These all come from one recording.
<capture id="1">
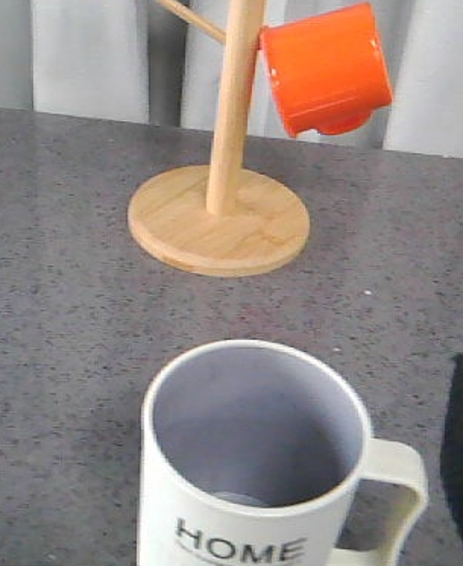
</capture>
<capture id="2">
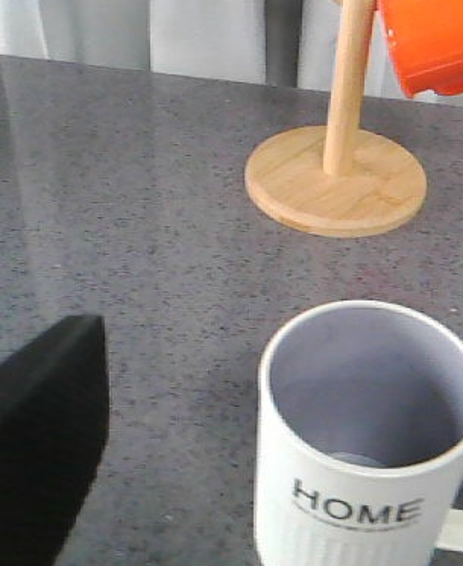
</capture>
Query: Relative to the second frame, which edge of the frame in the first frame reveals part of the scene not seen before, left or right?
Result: right
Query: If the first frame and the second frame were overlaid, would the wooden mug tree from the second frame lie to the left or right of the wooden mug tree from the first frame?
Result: right
